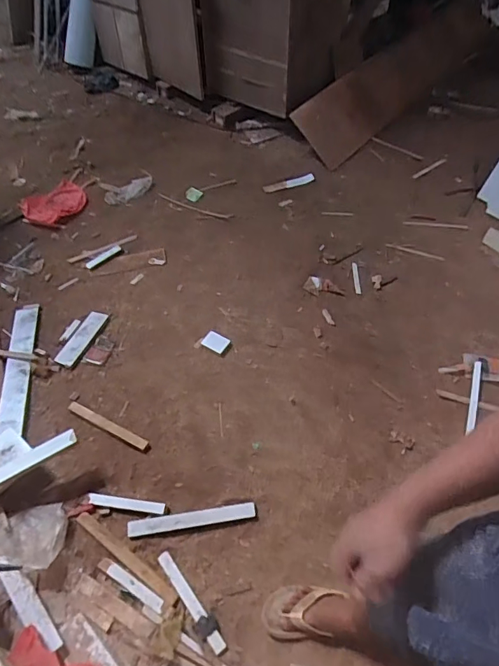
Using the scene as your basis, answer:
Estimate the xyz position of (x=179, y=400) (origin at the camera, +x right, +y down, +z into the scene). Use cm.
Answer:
(-23.3, 22.3, 150.6)

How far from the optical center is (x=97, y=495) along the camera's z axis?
1298mm

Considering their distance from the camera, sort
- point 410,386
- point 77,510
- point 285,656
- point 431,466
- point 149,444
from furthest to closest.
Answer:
point 410,386, point 149,444, point 77,510, point 285,656, point 431,466

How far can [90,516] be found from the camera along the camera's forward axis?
1268 millimetres

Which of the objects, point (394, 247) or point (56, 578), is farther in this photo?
point (394, 247)

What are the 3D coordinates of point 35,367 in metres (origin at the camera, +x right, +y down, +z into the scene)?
(-0.733, 0.117, 1.559)

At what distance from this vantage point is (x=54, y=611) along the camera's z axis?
44.29 inches

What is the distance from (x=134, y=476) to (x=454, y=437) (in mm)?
994

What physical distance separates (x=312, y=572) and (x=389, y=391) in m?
0.639

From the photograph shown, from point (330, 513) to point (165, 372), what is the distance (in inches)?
27.56

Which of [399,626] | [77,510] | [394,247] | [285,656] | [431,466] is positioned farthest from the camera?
[394,247]

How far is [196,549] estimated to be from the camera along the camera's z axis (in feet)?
4.077

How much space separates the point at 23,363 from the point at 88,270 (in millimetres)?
518

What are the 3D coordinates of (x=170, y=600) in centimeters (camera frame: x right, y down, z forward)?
(-20.3, 68.5, 116.2)

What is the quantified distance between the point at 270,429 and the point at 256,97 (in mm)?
1912

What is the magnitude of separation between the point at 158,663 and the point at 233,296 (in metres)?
1.192

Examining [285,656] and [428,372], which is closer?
[285,656]

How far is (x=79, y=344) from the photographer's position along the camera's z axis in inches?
64.89

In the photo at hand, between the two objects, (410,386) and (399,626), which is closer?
(399,626)

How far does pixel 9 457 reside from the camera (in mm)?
1273

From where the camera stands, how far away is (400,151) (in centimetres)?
254.5

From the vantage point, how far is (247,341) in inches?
65.65

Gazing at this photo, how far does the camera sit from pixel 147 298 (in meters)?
1.820
